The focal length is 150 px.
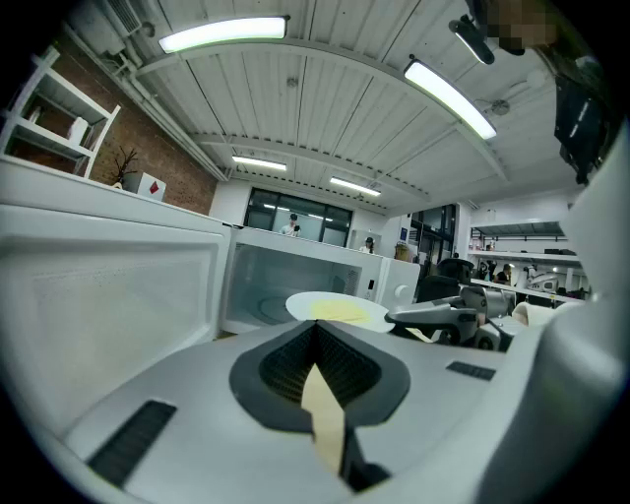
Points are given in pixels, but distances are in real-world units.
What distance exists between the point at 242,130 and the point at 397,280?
3232mm

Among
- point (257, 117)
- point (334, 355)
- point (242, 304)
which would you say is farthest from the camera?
point (257, 117)

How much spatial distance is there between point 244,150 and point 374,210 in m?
3.988

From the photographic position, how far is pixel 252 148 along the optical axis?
7.921 ft

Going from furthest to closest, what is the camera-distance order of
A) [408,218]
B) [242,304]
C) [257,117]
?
[408,218], [257,117], [242,304]

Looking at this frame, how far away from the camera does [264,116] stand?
5.921 feet

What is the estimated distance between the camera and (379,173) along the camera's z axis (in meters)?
2.998

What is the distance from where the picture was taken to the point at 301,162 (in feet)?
10.324

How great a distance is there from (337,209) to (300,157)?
86.25 inches

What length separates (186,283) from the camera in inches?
6.77

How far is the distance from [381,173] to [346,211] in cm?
174.8

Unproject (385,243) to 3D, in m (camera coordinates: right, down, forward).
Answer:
(2.280, -0.213, 4.629)

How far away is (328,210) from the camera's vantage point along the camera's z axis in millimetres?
4505

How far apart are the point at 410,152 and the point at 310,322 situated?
3.069 m

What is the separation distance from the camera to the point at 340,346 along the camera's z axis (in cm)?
7.6

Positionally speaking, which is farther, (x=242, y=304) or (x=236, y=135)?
(x=236, y=135)

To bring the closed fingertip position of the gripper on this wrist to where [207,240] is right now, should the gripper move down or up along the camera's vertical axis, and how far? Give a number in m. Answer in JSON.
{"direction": "up", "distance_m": 0.068}

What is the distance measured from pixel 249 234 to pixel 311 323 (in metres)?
0.238

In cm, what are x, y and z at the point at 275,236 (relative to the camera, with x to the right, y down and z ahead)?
(-8.1, -2.6, 28.7)

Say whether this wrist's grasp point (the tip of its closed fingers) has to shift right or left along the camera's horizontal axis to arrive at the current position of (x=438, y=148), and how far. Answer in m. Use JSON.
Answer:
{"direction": "right", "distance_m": 1.909}

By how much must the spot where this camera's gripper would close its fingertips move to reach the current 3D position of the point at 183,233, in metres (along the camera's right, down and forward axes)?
(-0.166, -0.073, 0.033)

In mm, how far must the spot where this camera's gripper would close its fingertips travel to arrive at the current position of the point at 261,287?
471

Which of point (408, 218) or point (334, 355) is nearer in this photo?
point (334, 355)

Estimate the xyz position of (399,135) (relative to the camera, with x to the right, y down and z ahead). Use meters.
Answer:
(1.262, -1.749, 1.752)

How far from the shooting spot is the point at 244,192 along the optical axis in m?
3.830

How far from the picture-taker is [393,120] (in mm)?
1510

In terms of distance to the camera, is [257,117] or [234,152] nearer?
[257,117]
